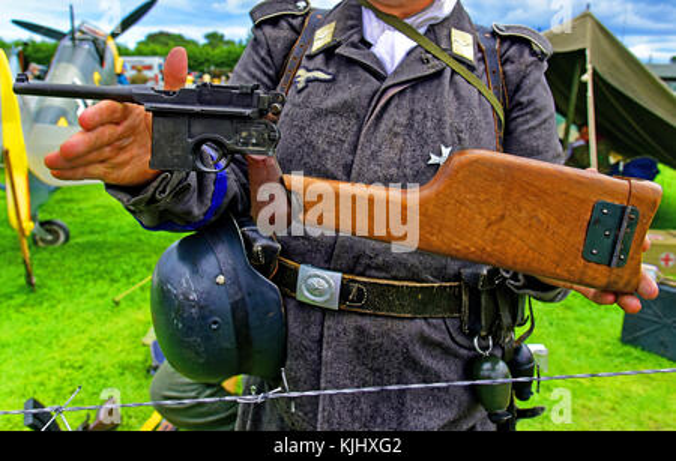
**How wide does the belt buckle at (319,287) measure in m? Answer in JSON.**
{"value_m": 0.062}

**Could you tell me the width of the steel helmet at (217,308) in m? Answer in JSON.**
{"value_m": 0.197}

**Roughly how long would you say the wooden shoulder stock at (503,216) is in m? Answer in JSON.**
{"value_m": 0.415}

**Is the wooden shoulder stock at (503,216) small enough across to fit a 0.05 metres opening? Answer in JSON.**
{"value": false}

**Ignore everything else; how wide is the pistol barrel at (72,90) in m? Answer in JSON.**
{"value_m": 0.014}

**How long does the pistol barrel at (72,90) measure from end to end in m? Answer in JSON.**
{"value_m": 0.120}

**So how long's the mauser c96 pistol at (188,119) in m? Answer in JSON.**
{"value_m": 0.290}

